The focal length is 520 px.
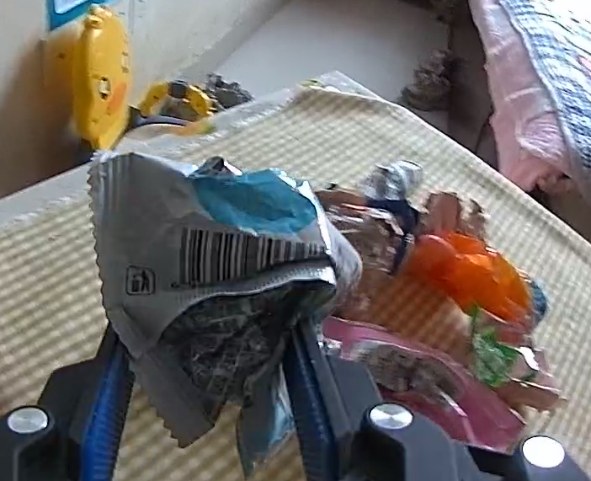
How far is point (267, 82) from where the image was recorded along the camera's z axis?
153.0cm

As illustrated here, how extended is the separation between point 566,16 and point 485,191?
1035 millimetres

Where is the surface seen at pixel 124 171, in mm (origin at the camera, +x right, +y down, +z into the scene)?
(-37, -15, 108)

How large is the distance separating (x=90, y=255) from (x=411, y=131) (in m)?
0.389

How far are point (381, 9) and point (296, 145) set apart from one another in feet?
6.704

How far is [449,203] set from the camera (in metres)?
0.398

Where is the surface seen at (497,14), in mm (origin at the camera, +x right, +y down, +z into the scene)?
(555, -573, 1211)

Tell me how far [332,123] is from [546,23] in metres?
0.802

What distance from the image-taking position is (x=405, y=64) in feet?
6.134

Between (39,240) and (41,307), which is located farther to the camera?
(39,240)

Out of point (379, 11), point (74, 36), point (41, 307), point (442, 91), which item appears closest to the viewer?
point (41, 307)

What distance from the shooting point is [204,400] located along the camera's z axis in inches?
4.44

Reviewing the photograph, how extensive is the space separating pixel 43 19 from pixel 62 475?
2.510 ft

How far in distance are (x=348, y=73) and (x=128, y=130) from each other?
39.08 inches

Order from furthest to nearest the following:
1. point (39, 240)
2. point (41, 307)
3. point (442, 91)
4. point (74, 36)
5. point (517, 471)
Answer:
point (442, 91), point (74, 36), point (39, 240), point (41, 307), point (517, 471)

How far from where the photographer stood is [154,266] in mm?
105

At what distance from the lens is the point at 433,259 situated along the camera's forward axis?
379mm

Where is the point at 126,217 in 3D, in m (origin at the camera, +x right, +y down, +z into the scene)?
(-0.036, -0.005, 0.106)

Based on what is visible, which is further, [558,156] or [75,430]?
[558,156]

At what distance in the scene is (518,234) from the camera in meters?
0.505

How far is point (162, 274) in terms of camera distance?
105mm

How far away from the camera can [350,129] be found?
55.7 centimetres

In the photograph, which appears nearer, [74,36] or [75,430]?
[75,430]
